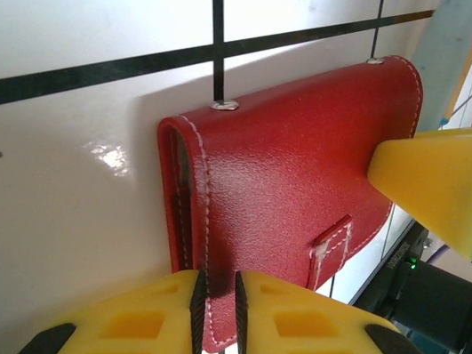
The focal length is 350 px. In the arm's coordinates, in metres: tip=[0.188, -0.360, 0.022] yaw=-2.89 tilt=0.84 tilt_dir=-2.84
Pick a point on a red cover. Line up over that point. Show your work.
Red cover: at (268, 193)
Spot straight below the gripper: (220, 285)
Offset right in the image ≈ 0.014 m
Offset up in the image ≈ 0.023 m
Image right, in the arm's axes = (cos(yaw), sin(yaw)) = (cos(-2.89), sin(-2.89)) = (-0.969, -0.249)
Image up, in the arm's axes = (-sin(yaw), cos(yaw)) = (0.249, -0.969)
Move = offset right × image right + offset up × image up = 0.014 × (-0.969, -0.249) + 0.023 × (0.249, -0.969) = (-0.008, -0.026) m
New position = tip + move = (0.188, -0.360) + (-0.008, -0.026) = (0.180, -0.386) m
Distance to move = √((-0.008)² + (-0.026)²) = 0.027 m
Lined up already (within 0.02 m)? 0.027 ≥ 0.02, so no
